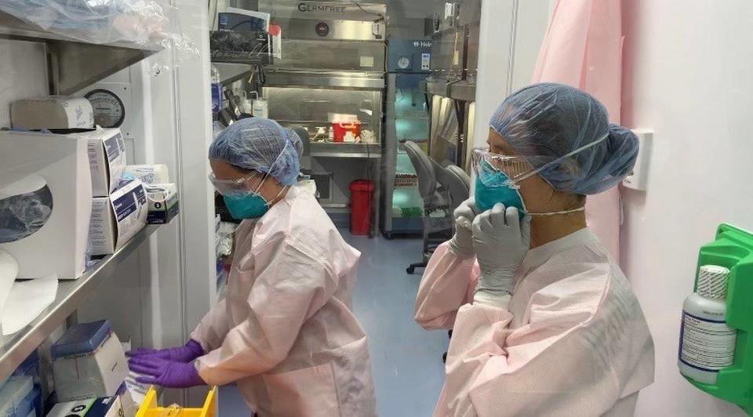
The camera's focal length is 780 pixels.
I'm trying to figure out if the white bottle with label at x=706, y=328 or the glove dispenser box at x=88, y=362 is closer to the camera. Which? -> the white bottle with label
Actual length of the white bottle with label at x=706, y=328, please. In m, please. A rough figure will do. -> 0.19 m
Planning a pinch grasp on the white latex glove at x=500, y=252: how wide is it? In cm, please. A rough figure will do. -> 9 cm
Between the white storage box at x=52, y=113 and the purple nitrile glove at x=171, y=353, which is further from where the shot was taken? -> the purple nitrile glove
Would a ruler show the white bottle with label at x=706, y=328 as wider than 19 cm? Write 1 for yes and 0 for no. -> 0
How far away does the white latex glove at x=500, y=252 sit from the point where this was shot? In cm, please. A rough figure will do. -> 137 cm
